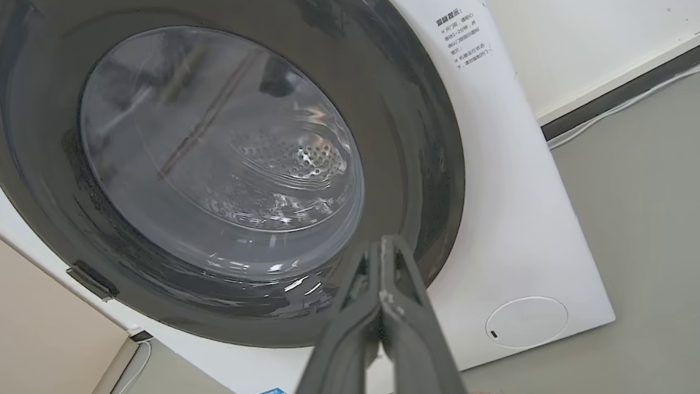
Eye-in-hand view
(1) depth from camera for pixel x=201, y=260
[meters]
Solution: 0.464 m
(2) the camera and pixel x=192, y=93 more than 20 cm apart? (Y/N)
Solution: Y
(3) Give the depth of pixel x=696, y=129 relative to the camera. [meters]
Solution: 0.622 m
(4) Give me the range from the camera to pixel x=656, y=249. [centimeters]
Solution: 51.8 cm
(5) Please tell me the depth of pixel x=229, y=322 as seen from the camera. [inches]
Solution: 18.4 in
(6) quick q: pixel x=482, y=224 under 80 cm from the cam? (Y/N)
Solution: Y
